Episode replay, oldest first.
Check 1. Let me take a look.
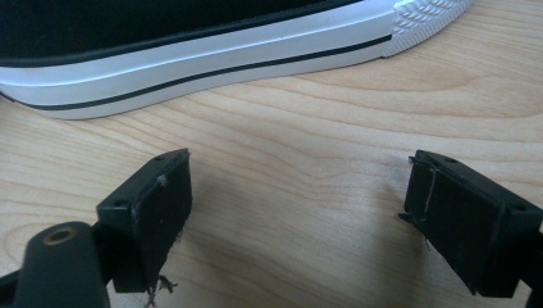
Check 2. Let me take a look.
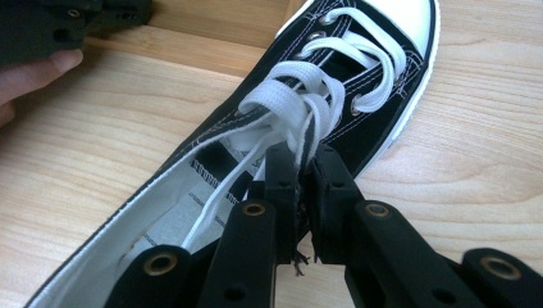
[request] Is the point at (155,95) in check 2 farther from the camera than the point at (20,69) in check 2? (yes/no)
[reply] Yes.
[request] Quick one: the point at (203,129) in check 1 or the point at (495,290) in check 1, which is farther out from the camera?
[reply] point at (203,129) in check 1
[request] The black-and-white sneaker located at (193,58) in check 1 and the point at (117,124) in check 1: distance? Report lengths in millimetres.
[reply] 45
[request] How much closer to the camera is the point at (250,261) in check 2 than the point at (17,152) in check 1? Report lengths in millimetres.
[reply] 58
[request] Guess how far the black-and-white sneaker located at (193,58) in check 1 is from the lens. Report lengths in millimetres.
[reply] 107
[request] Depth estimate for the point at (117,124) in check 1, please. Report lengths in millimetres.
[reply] 119
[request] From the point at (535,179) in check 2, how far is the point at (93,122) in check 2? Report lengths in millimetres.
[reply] 286
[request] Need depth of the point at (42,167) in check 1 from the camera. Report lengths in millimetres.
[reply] 110
